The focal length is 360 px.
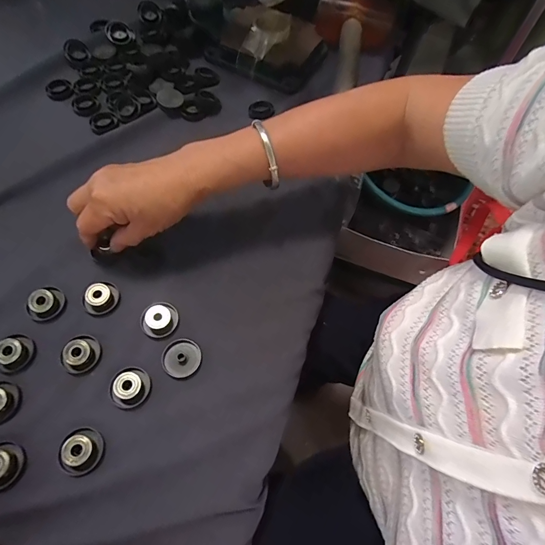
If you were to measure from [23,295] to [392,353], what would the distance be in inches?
13.60

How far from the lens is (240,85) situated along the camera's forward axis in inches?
19.54

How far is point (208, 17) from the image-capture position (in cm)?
50.7

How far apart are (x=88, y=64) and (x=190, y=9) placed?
0.164 metres

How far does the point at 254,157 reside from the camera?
1.015ft

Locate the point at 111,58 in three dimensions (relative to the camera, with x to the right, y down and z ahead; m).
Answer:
(-0.225, -0.298, 0.504)

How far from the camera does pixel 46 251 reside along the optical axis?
0.373 metres

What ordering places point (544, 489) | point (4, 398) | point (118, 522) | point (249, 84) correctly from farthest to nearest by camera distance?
point (249, 84)
point (4, 398)
point (118, 522)
point (544, 489)

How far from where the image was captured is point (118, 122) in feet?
1.467

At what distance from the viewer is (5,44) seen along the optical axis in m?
0.525

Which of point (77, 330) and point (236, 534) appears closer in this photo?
point (236, 534)

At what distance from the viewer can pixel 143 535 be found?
261 mm

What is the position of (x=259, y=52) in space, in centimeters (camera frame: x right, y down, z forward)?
(-1.7, -28.8, 47.4)

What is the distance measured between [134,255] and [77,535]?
23.0cm

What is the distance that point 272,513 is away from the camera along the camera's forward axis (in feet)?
1.119

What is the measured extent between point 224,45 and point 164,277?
34.5 centimetres

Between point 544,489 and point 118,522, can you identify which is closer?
point 544,489

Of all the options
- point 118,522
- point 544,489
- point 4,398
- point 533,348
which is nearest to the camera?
point 544,489

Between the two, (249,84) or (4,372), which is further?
(249,84)

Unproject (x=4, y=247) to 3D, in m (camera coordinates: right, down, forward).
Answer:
(-0.275, -0.026, 0.371)

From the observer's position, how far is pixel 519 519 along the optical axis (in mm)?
168

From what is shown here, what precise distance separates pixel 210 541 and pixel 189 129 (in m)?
0.430

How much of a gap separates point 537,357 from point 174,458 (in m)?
0.254
